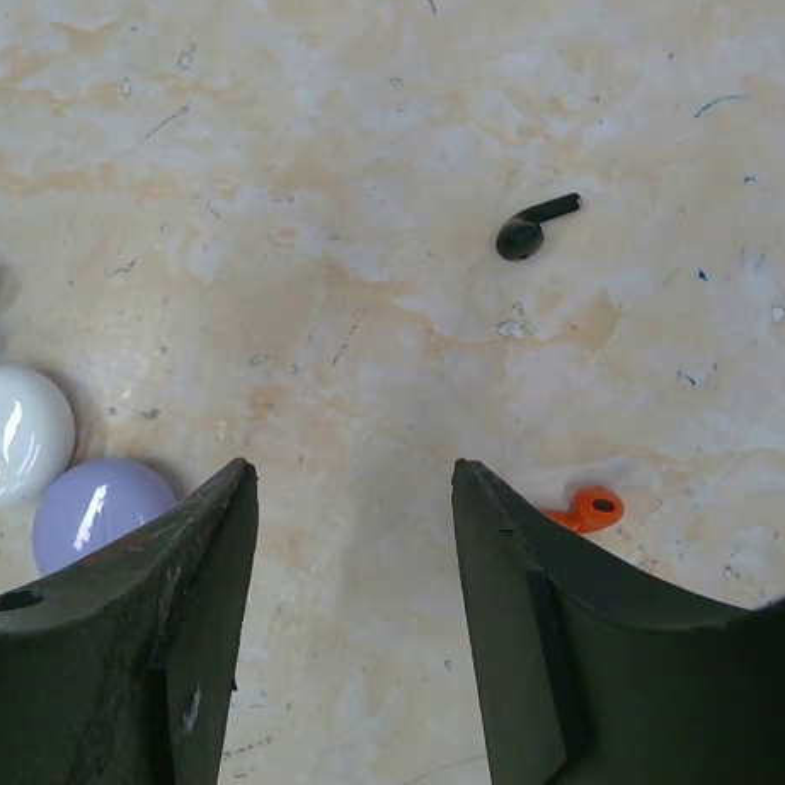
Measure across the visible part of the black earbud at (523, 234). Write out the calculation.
Physical size ≈ 2.9 cm
Edges: (501, 256), (562, 196)
Size in the image = √((562 - 501)² + (256 - 196)²) = 86 px
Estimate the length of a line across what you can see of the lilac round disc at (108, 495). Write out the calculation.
Physical size ≈ 4.3 cm
Edges: (33, 536), (153, 472)
Size in the image = √((153 - 33)² + (536 - 472)²) = 136 px
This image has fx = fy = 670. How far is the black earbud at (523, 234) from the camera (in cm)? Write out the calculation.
Distance = focal length × physical size / size in the image = 670 × 2.9 / 86 = 22.6 cm
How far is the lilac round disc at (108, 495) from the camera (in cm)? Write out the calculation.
Distance = focal length × physical size / size in the image = 670 × 4.3 / 136 = 21.2 cm
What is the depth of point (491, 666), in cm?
10.6
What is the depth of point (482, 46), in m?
0.231
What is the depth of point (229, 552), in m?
0.114
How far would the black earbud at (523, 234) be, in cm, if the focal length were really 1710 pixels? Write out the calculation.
Distance = focal length × physical size / size in the image = 1710 × 2.9 / 86 = 57.7 cm
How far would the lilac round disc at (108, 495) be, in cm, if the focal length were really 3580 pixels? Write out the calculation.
Distance = focal length × physical size / size in the image = 3580 × 4.3 / 136 = 113.2 cm
